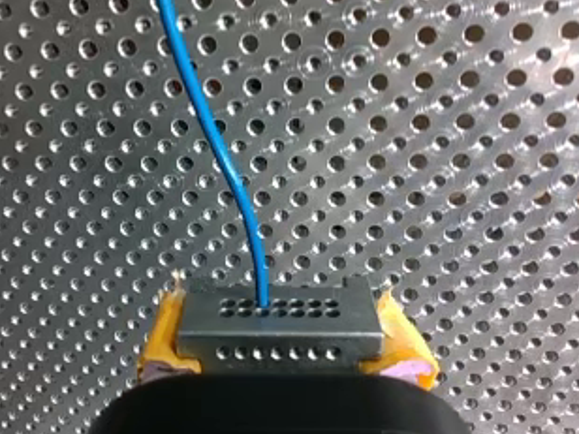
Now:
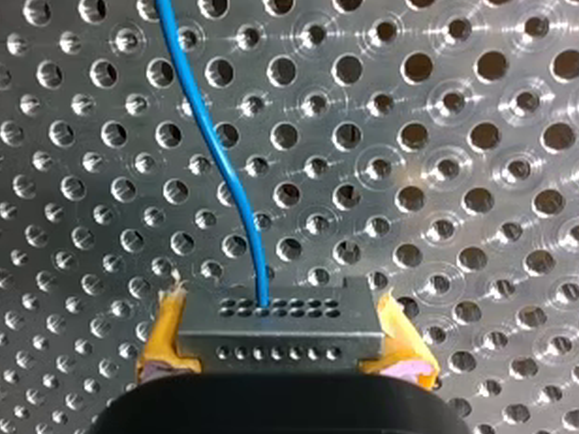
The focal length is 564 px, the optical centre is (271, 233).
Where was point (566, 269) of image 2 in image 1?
[438, 126]
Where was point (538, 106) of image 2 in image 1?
[413, 14]
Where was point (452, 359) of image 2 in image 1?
[369, 198]
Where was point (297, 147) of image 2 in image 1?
[258, 50]
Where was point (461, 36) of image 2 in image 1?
out of view
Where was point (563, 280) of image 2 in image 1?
[436, 134]
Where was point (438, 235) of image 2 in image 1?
[355, 109]
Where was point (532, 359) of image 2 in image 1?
[421, 193]
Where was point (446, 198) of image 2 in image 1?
[359, 81]
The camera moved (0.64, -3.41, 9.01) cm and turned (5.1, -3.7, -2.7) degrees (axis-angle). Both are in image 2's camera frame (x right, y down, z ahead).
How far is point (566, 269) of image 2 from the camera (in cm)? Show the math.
In image 1: (438, 126)
Lens distortion: small
Corrected for the turn = (438, 126) rotated by (-5.1, 3.7, 2.7) degrees = (480, 184)
Shift in x = 480 - 566 = -86 px
Pixels from centre = 480 - 271 = 209 px
Depth = (focal length * move right - pixels from centre * move ahead) / shift = (564 * 0.64 - 209 * 9.01) / (-86) = (360.96 - 1883.09) / (-86) = -1522.13 / (-86) = 17.7 cm
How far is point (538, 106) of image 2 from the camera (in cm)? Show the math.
In image 1: (413, 14)
Lens distortion: small
Corrected for the turn = (413, 14) rotated by (-5.1, 3.7, 2.7) degrees = (457, 74)
Shift in x = 457 - 538 = -81 px
Pixels from centre = 457 - 271 = 186 px
Depth = (focal length * move right - pixels from centre * move ahead) / shift = (564 * 0.64 - 186 * 9.01) / (-81) = (360.96 - 1675.86) / (-81) = -1314.9 / (-81) = 16.2 cm
